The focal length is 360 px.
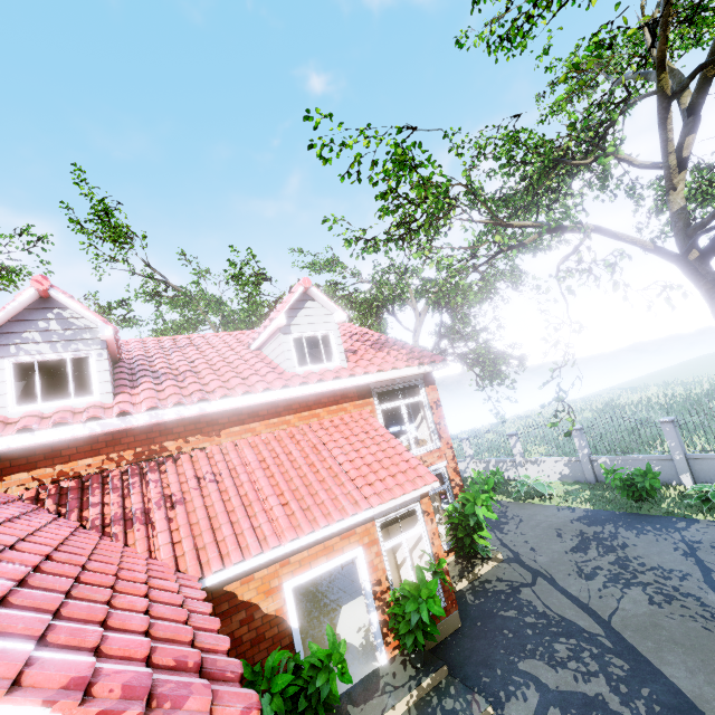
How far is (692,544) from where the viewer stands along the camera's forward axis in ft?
30.7

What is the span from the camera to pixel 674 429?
42.1 feet

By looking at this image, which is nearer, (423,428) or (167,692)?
(167,692)

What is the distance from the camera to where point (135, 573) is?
471 cm

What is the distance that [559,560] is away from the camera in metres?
10.2

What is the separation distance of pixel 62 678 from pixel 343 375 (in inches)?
326

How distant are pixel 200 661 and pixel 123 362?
9.14m

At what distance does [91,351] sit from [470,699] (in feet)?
32.7

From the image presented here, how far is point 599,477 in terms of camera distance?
15242mm

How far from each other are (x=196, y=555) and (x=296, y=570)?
6.21ft

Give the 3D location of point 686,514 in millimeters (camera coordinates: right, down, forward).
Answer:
(10231, 4881, 11117)

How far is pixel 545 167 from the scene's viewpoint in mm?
12094

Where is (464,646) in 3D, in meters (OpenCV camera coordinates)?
(2.28, 6.18, 7.66)

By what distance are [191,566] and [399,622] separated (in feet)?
13.0

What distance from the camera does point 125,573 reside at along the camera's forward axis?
462 centimetres

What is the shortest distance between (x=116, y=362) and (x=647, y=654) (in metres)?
13.4

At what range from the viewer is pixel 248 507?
7.21 m

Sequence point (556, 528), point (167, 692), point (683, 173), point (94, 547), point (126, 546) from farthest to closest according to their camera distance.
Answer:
1. point (556, 528)
2. point (683, 173)
3. point (126, 546)
4. point (94, 547)
5. point (167, 692)

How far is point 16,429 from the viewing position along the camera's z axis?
6406mm

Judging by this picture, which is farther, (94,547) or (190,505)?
(190,505)

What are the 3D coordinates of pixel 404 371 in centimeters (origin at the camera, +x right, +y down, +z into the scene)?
(150, 44, 1133)

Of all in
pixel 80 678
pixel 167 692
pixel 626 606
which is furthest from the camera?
pixel 626 606
